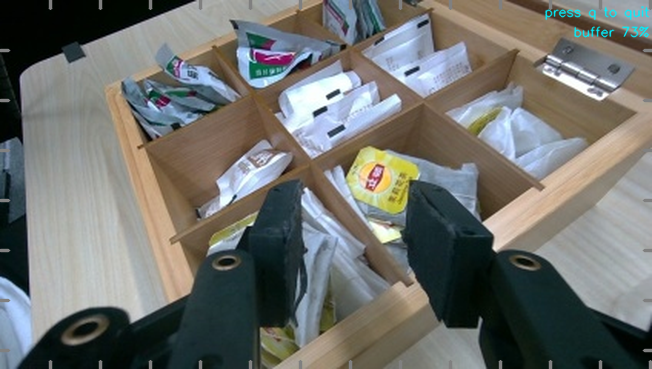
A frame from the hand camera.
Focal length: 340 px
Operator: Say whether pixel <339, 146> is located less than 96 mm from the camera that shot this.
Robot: no
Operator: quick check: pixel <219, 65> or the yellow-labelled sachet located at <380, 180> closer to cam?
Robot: the yellow-labelled sachet located at <380, 180>
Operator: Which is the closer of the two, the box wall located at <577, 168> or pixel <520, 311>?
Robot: pixel <520, 311>
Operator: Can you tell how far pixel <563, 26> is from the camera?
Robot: approx. 180 mm
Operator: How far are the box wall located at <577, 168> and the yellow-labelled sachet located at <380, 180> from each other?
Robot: approx. 83 mm
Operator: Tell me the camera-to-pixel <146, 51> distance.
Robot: approx. 399 mm
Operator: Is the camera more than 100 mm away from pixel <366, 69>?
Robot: yes
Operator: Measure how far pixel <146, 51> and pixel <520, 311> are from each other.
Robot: approx. 461 mm
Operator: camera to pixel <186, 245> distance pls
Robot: approx. 147 mm
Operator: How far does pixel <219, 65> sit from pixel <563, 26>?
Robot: approx. 216 mm
